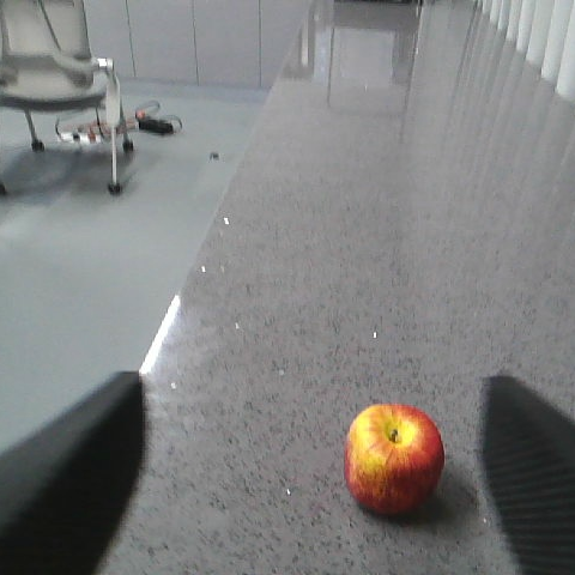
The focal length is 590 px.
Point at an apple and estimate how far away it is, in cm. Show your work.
Position in the image: (394, 449)
Endpoints: (394, 404), (394, 514)
Size in the image = 514 - 404 = 110 px
Actual size ≈ 7.4 cm
Distance = focal length · actual size / size in the image = 590 · 7.4 / 110 = 39.7 cm
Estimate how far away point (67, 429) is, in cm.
9.7
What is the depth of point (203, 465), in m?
0.458
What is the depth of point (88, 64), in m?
2.411
